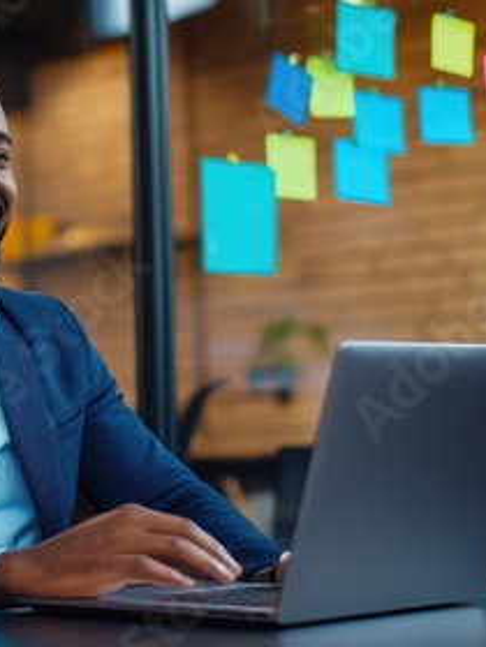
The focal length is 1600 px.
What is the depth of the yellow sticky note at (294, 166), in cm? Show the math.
Endpoints: (288, 131), (288, 199)
Physical size ≈ 16.1 cm
Apparent size = 199 - 131 = 68 px
Distance = focal length × physical size / apparent size = 1600 × 16.1 / 68 = 378.8 cm
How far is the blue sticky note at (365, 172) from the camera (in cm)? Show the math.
Endpoints: (352, 140), (352, 203)
Physical size ≈ 15.0 cm
Apparent size = 203 - 140 = 63 px
Distance = focal length × physical size / apparent size = 1600 × 15.0 / 63 = 381.0 cm
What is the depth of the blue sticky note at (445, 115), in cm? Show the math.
Endpoints: (445, 85), (445, 145)
Physical size ≈ 15.0 cm
Apparent size = 145 - 85 = 60 px
Distance = focal length × physical size / apparent size = 1600 × 15.0 / 60 = 400.0 cm
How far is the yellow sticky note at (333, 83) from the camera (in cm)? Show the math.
Endpoints: (324, 55), (324, 118)
Physical size ≈ 15.1 cm
Apparent size = 118 - 55 = 63 px
Distance = focal length × physical size / apparent size = 1600 × 15.1 / 63 = 383.5 cm
